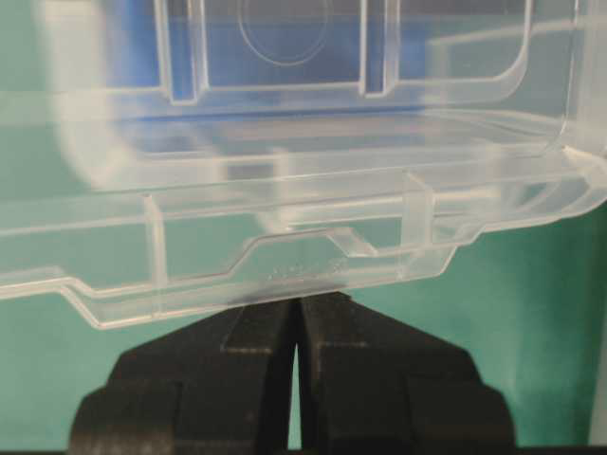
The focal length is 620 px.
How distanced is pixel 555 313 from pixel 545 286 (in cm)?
2.2

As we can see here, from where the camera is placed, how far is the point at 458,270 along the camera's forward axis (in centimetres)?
40.2

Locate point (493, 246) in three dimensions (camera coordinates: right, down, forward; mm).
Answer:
(128, 7, 406)

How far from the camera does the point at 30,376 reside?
346 millimetres

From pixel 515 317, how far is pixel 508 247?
5.0cm

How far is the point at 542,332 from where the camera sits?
427mm

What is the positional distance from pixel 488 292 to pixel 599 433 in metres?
0.152

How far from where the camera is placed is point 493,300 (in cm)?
41.3

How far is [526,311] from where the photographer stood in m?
0.421

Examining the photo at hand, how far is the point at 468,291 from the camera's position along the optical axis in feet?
1.336

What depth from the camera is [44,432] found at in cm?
35.4

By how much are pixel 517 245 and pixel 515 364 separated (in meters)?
0.085

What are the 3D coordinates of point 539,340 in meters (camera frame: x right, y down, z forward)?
(0.167, 0.073, 0.429)

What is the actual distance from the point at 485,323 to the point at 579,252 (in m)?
0.081

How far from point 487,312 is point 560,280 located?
5.6cm

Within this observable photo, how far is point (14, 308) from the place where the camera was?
1.105 ft

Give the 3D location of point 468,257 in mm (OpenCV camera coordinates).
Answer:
(110, 14, 402)

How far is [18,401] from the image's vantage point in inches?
13.67
